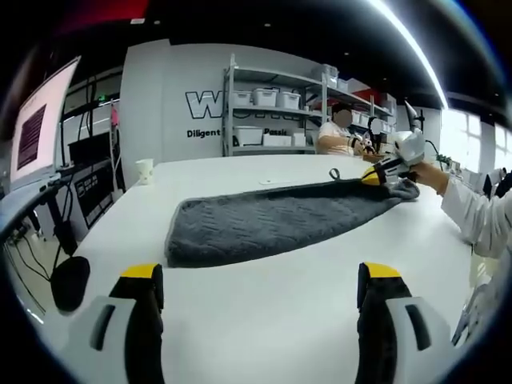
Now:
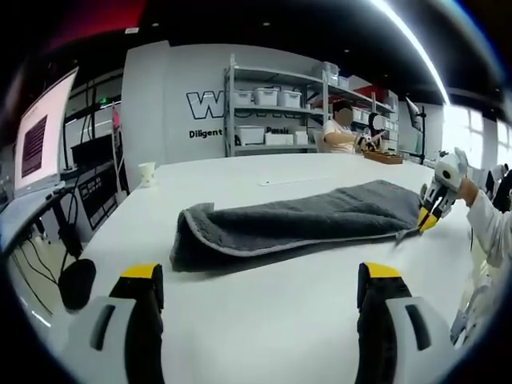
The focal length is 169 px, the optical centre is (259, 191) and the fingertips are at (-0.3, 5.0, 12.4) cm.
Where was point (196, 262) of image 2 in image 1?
[192, 258]
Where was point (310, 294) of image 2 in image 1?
[309, 290]
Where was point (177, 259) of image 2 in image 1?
[172, 255]
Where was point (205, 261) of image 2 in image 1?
[201, 256]
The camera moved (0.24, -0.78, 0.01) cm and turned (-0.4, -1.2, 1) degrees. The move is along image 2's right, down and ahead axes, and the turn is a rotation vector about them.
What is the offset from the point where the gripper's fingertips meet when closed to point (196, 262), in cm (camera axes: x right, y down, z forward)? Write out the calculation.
In image 1: (192, 258)
Lens distortion: too large to triangulate
Estimated depth ~ 20.4 cm
Right of the camera ~ -8.6 cm
Down from the camera ~ 9.7 cm
Offset = (right, down, depth) - fingertips = (-8.6, 9.7, 20.4) - (-0.3, 5.0, 12.4) = (-8.3, 4.7, 8.0) cm
If I closed now, would that point be between the fingertips? no
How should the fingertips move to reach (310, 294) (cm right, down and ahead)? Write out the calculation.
In image 1: (309, 290)
Lens distortion: too large to triangulate
Estimated depth ~ 16.2 cm
Right of the camera ~ 5.8 cm
Down from the camera ~ 11.7 cm
Offset = (right, down, depth) - fingertips = (5.8, 11.7, 16.2) - (-0.3, 5.0, 12.4) = (6.1, 6.7, 3.8) cm
If I closed now, would that point be between the fingertips? no
